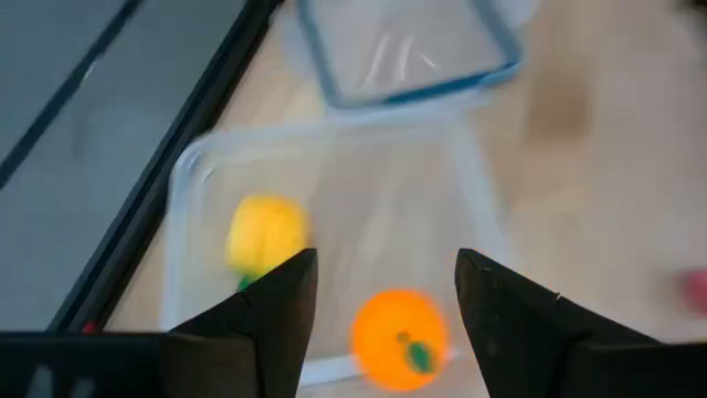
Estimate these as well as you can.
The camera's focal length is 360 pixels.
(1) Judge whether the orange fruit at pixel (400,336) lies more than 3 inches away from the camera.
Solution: yep
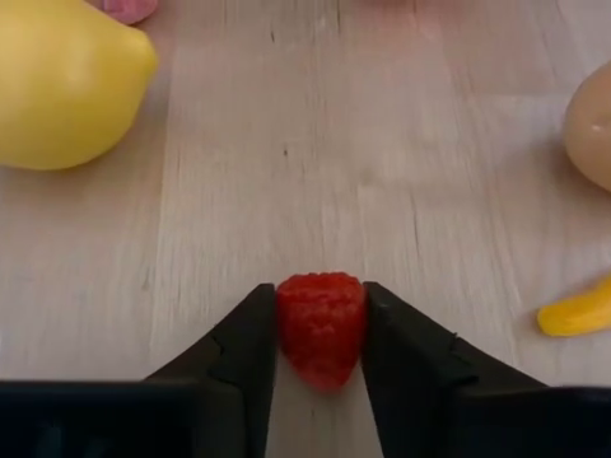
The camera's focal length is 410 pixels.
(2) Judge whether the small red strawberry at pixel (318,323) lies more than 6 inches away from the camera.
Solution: nope
